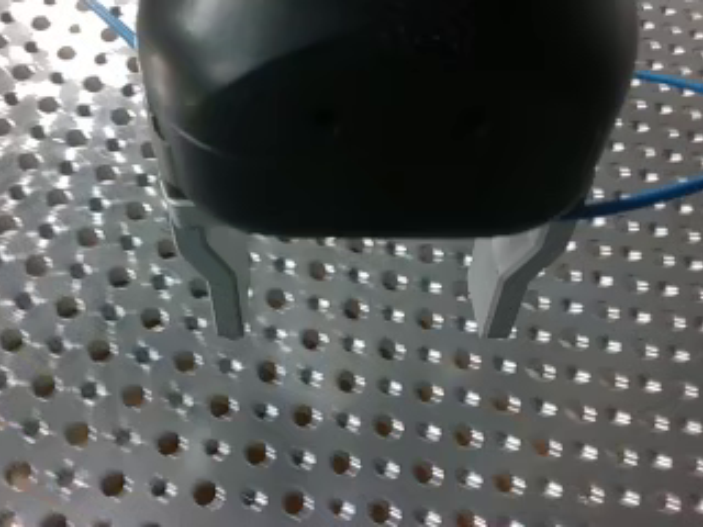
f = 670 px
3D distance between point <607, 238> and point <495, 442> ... 11 cm
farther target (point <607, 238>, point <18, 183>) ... point <607, 238>
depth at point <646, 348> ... 26 cm
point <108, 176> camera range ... 25 cm
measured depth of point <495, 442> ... 23 cm
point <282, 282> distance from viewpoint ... 25 cm
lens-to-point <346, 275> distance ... 25 cm
